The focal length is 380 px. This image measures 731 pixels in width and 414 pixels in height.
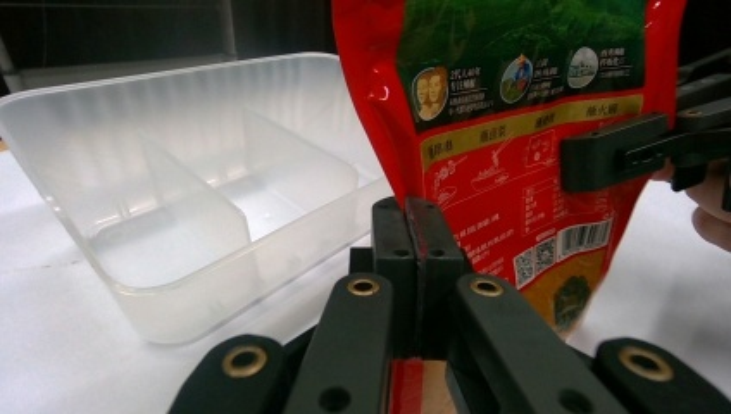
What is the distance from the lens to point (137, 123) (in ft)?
0.80

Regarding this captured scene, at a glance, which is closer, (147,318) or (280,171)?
(147,318)

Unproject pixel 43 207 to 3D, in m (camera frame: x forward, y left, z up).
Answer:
(0.267, 0.231, 0.000)

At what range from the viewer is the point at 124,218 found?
0.26m

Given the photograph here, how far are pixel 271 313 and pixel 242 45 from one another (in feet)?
5.91

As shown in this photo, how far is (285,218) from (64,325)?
0.461 ft

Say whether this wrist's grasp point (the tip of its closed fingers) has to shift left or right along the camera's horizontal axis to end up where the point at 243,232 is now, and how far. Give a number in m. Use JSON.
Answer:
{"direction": "left", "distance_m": 0.070}

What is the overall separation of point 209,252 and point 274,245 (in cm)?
6.7

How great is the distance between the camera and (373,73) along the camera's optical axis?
9.1 centimetres

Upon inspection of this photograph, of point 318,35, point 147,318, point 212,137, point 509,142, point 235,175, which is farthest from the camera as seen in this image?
point 318,35

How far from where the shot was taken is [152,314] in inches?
6.44

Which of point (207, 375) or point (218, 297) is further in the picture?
point (218, 297)

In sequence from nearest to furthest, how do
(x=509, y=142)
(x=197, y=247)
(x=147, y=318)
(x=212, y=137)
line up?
(x=509, y=142), (x=147, y=318), (x=197, y=247), (x=212, y=137)

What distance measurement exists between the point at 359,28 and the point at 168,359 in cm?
18.0

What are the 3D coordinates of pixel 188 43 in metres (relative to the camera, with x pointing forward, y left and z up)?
(1.616, 0.770, 0.711)

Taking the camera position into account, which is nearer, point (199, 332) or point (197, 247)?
point (199, 332)

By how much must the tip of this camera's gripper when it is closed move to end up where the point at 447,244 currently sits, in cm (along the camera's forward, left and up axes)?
(-3.3, -0.8, 0.0)

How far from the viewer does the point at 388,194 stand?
26.4 cm

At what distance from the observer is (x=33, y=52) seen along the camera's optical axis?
1.30 metres

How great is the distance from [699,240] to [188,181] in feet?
1.31

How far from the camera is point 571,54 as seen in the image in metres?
0.13

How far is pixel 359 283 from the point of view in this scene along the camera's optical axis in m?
0.07

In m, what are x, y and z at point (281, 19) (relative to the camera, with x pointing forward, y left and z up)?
(2.067, 0.466, 1.041)

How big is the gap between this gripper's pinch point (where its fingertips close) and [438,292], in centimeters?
3.9

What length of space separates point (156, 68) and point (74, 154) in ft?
5.30

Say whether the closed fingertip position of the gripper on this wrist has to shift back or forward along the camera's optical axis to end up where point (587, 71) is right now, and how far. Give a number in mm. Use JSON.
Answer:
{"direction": "forward", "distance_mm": 21}

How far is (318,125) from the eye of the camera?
35.7 cm
